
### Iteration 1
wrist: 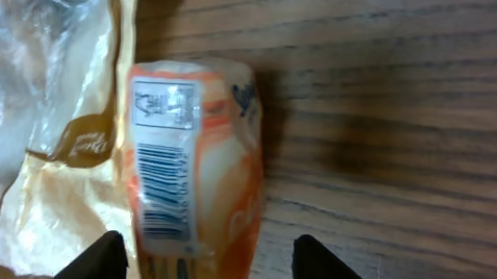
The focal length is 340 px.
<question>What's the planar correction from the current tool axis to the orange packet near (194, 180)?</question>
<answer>0.2 inches to the left, 1.0 inches up</answer>

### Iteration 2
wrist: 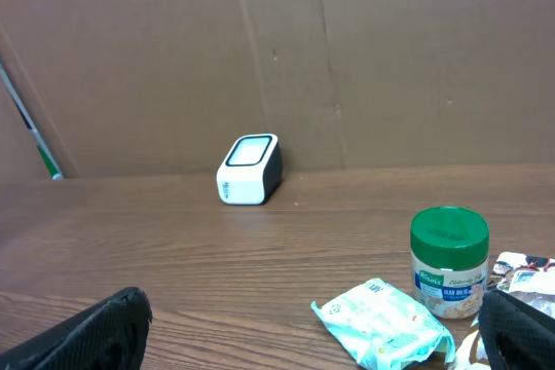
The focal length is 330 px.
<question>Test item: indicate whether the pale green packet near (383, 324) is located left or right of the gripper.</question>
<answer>right</answer>
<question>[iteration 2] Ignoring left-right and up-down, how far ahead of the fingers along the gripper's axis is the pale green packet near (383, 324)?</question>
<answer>5.3 inches</answer>
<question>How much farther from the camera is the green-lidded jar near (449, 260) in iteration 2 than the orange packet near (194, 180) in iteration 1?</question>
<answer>7.6 inches</answer>
